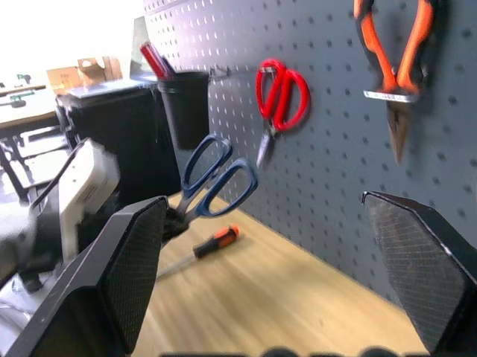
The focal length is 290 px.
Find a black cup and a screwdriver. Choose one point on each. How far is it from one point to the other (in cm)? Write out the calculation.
Black cup: at (176, 92), depth ≈ 44.5 cm
Screwdriver: at (226, 236), depth ≈ 49.2 cm
Difference across the image ≈ 24.0 cm
Depth difference = 49.2 - 44.5 = 4.7 cm
Total distance = √(difference across the image² + depth difference²) = √(24.0² + 4.7²) = 24.5 cm
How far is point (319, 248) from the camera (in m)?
0.43
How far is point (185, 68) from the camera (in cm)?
56.4
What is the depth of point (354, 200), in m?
0.34
